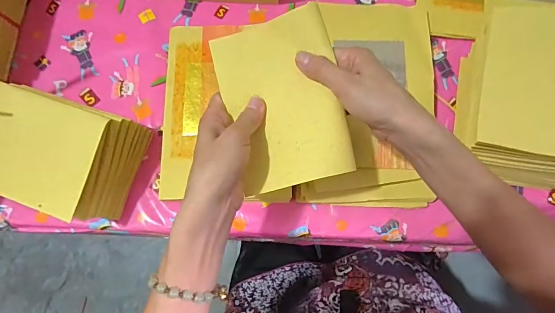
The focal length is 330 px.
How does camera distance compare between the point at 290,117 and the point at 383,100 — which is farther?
the point at 290,117

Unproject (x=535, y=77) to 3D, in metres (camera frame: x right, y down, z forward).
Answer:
(0.311, -0.094, 0.392)

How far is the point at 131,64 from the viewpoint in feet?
1.545

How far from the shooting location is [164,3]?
1.617 ft

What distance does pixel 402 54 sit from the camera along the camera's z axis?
0.424 metres

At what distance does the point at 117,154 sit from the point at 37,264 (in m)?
1.059

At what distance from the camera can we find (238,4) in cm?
49.1

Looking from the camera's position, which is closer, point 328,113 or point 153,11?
point 328,113

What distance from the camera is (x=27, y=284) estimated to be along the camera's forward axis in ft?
3.734

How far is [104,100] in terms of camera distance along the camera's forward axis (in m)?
0.463

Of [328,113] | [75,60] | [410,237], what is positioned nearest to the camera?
[328,113]

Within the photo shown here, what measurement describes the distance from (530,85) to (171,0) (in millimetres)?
496

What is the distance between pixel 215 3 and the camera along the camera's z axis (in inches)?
19.40

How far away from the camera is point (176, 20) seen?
48.4 centimetres

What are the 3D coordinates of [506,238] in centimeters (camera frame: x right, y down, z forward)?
(20.4, 7.3, 28.9)

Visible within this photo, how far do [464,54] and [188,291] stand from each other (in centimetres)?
44.9

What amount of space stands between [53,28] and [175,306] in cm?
44.3

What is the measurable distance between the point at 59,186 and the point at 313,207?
284mm

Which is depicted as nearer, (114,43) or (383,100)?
(383,100)

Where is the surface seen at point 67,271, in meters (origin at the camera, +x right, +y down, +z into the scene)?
(-0.710, 0.391, 1.146)

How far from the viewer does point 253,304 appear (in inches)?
20.82

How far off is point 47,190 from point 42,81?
19.3 cm

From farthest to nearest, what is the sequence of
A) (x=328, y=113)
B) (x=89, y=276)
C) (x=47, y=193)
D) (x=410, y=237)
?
(x=89, y=276) → (x=410, y=237) → (x=47, y=193) → (x=328, y=113)
